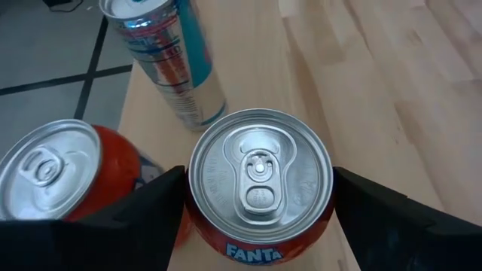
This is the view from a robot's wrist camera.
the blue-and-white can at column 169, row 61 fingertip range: 11 cm
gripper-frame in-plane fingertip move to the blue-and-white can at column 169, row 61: 6 cm left and 5 cm up
